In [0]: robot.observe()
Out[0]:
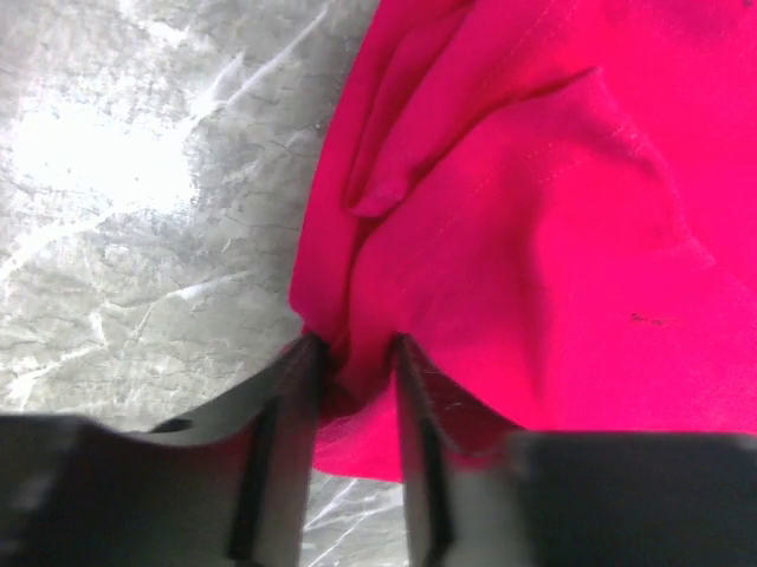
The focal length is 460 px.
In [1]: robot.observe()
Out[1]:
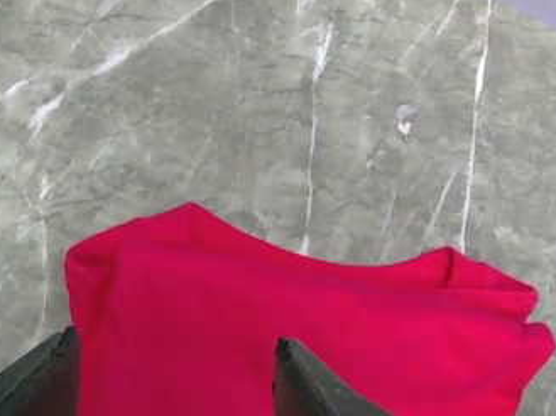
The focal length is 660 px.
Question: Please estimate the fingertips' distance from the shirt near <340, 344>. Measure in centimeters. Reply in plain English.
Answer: 19.5 cm.

